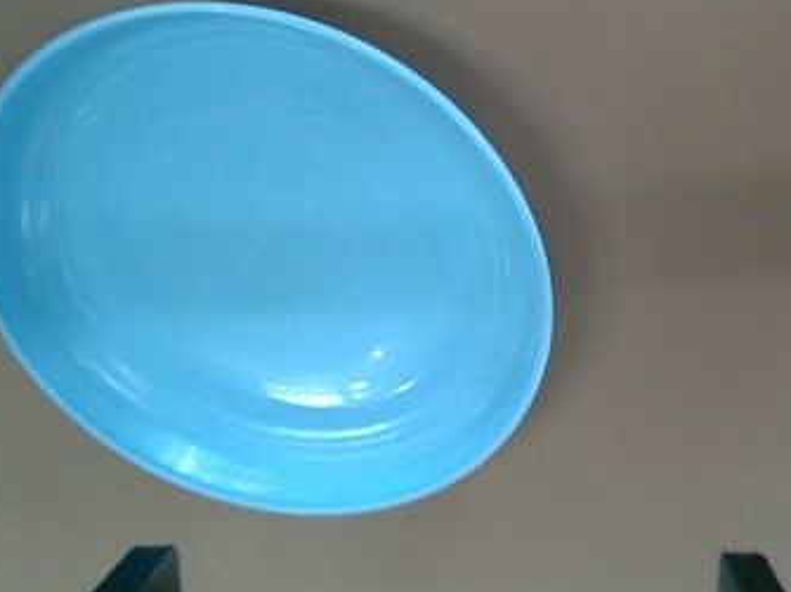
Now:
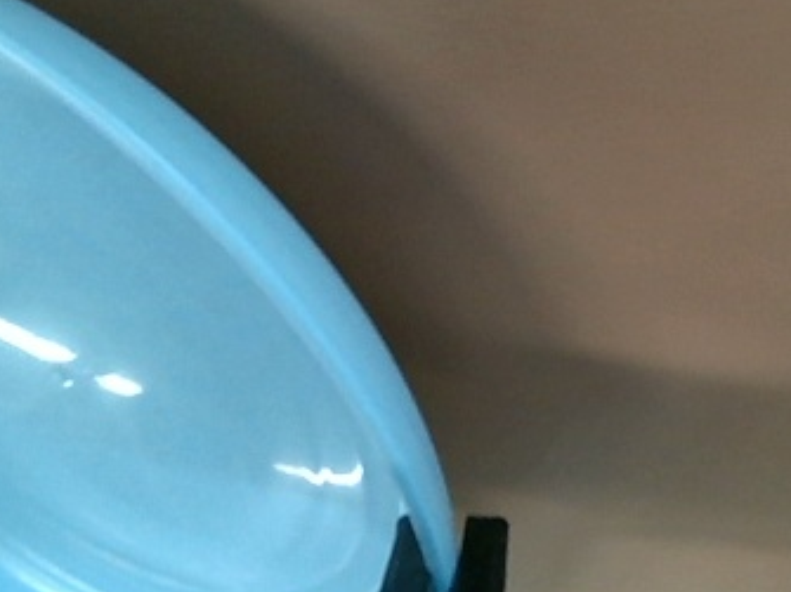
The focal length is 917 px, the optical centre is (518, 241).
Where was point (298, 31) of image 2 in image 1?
[402, 5]
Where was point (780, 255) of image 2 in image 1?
[637, 86]
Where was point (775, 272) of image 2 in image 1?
[637, 95]
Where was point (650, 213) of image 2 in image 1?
[576, 74]
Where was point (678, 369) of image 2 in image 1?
[598, 160]
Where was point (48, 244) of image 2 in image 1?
[255, 140]
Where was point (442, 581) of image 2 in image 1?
on the gripper
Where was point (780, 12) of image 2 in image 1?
out of view
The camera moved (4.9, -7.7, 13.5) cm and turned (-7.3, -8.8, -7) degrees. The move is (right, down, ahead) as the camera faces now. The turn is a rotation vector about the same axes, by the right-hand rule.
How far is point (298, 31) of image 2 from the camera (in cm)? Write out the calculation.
Match in image 1: (402, 5)
Lens distortion: small
Without the rotation = (402, 5) rotated by (7.3, 8.8, 7) degrees = (579, -127)
Disparity in x = 579 - 298 = 281 px
Pixels from centre = 579 - 518 = 61 px
Depth = (focal length * move right - pixels from centre * move ahead) / disparity = (917 * 4.9 - 61 * 13.5) / 281 = (4493.3 - 823.5) / 281 = 3669.8 / 281 = 13.1 cm
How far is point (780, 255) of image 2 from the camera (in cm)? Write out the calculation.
Match in image 1: (637, 86)
Lens distortion: small
Without the rotation = (637, 86) rotated by (7.3, 8.8, 7) degrees = (817, -19)
Disparity in y = -19 - 255 = -274 px
Pixels from centre = -19 - 241 = -260 px
Depth = (focal length * move down - pixels from centre * move ahead) / disparity = (917 * (-7.7) - (-260) * 13.5) / (-274) = (-7060.9 - (-3510)) / (-274) = -3550.9 / (-274) = 13.0 cm
